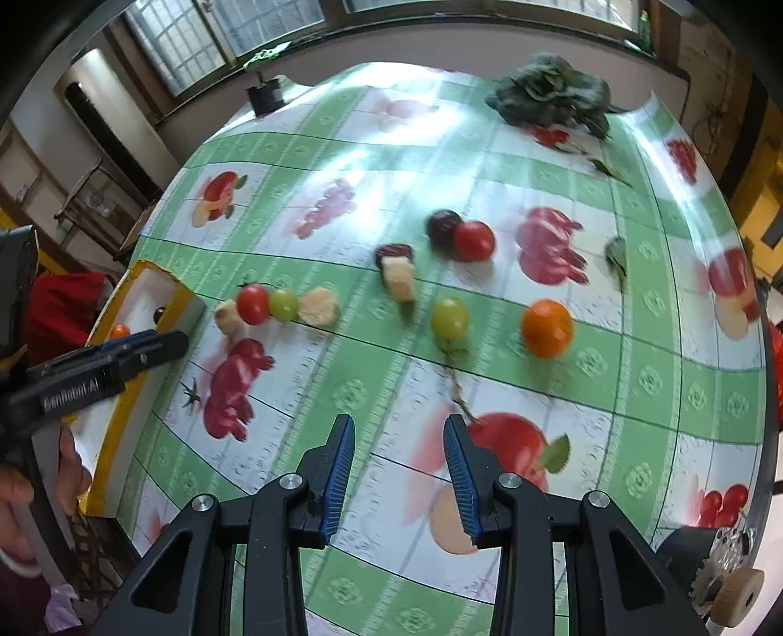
To slide the tomato near (254, 297) horizontally in the image until it touches the green grape near (449, 321), which way does the tomato near (254, 297) move, left or right?
1. left
2. right
2
For someone opposite the camera, to bring the tomato near (254, 297) closer to the green grape near (449, 321), should I say move it to your left or right?
1. left
2. right
1
